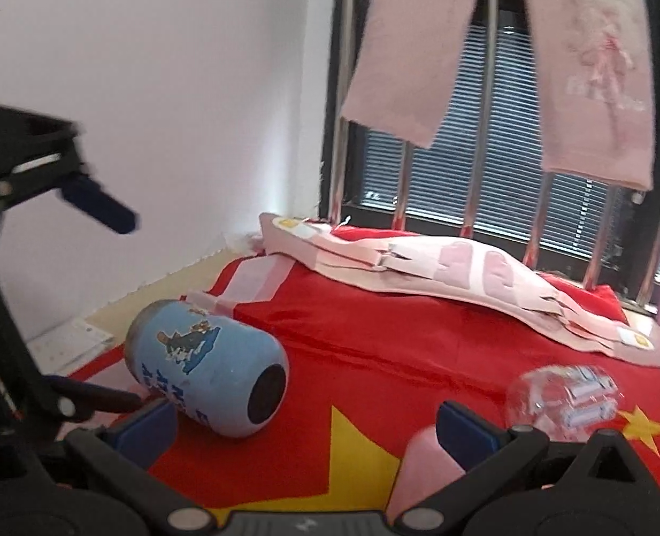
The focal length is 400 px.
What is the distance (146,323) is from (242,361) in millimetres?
82

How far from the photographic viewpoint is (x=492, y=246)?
0.63 meters

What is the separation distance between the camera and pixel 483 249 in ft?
2.03

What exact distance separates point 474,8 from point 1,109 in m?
0.68

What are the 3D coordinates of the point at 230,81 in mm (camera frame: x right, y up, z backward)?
(-151, 299, -567)

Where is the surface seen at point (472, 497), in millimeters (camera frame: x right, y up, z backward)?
(26, -40, -59)

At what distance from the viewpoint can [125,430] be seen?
0.285 feet

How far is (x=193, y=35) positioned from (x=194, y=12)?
0.04 m

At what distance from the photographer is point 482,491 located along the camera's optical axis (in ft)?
0.20

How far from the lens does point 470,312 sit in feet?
1.49

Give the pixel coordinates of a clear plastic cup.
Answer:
(563, 399)

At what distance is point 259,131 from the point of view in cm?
68.6

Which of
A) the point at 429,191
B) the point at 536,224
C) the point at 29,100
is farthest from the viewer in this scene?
the point at 429,191

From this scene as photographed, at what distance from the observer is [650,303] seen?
580mm

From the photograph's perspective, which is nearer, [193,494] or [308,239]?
[193,494]

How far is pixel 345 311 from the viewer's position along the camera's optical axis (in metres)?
0.43

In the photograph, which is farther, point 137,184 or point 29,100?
point 137,184

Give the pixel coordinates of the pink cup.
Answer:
(419, 479)

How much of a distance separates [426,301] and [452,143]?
0.36 meters
